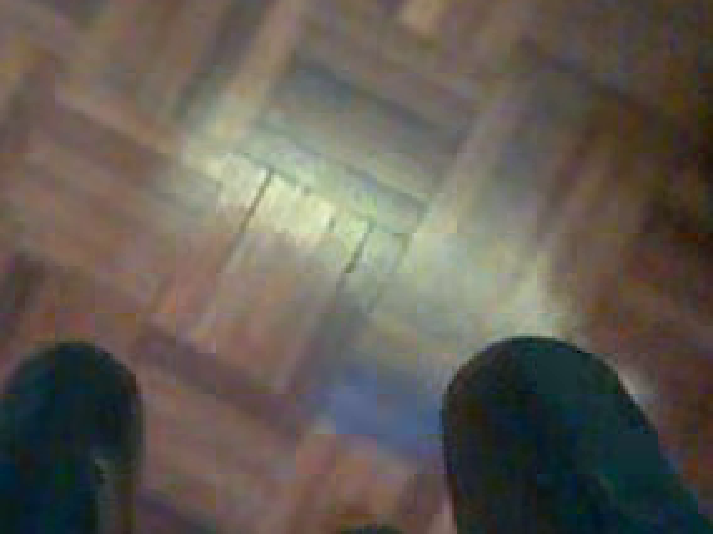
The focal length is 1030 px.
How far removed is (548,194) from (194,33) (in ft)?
0.788

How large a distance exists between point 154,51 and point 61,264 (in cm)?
14.5

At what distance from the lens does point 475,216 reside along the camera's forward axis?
0.650 m

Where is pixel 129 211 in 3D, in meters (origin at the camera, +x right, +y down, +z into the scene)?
(-0.141, -0.034, 0.626)

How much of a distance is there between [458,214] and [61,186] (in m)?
0.246

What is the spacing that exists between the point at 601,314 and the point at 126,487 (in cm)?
59.0

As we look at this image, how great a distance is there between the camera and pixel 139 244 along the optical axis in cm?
62.5

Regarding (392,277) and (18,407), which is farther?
(392,277)

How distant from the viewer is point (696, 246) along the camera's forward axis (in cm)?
65.8

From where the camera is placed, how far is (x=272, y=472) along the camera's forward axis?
619mm

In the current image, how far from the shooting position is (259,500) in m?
0.617

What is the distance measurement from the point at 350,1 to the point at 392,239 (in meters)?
0.150

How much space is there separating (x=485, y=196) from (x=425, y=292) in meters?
0.070

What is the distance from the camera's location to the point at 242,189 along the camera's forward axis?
63.6cm

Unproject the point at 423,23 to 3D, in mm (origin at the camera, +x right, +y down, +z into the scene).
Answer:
(39, -149, 656)

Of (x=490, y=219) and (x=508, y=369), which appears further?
(x=490, y=219)

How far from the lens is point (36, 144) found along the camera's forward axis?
2.050 ft

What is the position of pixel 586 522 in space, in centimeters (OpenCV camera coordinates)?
(1.6, 1.8, 7.2)

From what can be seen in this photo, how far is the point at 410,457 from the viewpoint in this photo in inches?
24.85

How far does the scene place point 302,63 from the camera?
2.123ft

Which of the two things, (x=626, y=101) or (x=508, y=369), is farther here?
(x=626, y=101)
